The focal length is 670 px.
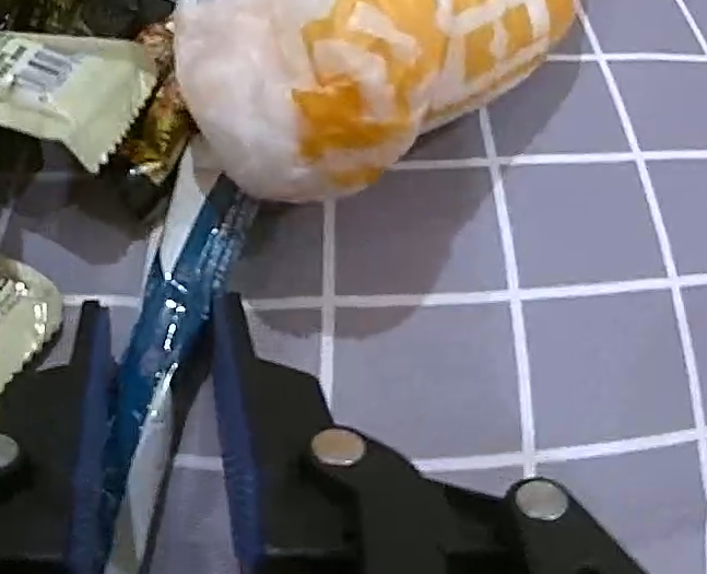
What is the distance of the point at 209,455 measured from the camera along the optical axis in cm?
12.0

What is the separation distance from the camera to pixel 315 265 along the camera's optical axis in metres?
0.140

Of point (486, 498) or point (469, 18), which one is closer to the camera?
point (486, 498)

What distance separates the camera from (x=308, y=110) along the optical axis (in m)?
0.105

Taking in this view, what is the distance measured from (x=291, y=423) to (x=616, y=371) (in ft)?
0.243

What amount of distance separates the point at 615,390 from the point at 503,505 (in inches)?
2.35

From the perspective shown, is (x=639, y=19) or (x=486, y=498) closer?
(x=486, y=498)

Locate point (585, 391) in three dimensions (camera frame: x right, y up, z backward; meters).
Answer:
(0.047, -0.022, -0.128)

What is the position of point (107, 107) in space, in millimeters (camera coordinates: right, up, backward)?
(-51, 37, -129)

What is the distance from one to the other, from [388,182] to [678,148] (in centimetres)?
7.7

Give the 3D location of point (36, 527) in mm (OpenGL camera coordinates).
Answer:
(-33, -29, -67)

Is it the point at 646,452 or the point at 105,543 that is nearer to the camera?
the point at 105,543

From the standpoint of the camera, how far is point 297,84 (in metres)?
0.106

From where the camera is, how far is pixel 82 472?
75mm

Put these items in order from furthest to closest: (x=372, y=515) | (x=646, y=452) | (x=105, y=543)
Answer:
1. (x=646, y=452)
2. (x=105, y=543)
3. (x=372, y=515)

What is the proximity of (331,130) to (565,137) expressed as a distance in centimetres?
7.7

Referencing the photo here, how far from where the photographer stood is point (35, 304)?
12.6 cm

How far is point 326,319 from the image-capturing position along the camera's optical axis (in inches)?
5.28

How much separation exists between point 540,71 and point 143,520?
140 millimetres

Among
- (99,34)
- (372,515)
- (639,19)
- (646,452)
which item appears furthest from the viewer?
(639,19)

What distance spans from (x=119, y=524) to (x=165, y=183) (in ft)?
0.239

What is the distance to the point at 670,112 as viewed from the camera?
16.1 cm

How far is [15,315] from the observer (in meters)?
0.124
